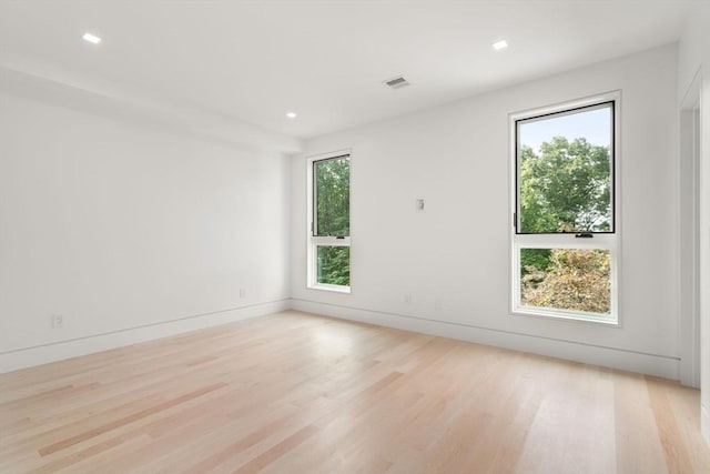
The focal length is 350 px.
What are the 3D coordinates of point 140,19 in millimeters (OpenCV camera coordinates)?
(-1586, -1607, 2598)

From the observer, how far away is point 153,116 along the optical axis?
13.3ft

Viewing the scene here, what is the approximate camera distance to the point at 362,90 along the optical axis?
392 centimetres

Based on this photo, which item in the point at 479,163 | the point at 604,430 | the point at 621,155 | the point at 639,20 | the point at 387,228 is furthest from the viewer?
the point at 387,228

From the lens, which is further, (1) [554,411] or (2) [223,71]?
(2) [223,71]

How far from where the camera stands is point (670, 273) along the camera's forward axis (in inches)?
118

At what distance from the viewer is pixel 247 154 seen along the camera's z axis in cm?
545

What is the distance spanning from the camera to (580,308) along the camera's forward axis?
355 centimetres

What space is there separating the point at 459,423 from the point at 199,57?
11.8ft

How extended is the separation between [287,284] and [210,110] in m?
2.99

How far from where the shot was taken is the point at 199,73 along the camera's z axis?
11.3ft

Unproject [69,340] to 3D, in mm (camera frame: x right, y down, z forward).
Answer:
(-2947, 1064, 3627)

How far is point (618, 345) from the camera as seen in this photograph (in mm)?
3217

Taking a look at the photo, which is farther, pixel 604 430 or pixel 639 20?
pixel 639 20

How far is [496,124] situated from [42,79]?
443cm

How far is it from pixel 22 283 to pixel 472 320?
462cm

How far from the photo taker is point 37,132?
3461 mm

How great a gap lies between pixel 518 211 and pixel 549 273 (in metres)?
0.73

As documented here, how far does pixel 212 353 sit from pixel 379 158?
10.6 ft

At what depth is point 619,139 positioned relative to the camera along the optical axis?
10.6 feet

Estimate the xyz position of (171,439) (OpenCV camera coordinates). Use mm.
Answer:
(-1111, 1221, 2127)

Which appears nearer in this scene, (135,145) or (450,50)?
(450,50)

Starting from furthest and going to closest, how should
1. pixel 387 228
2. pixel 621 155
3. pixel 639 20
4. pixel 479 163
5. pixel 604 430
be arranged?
pixel 387 228, pixel 479 163, pixel 621 155, pixel 639 20, pixel 604 430
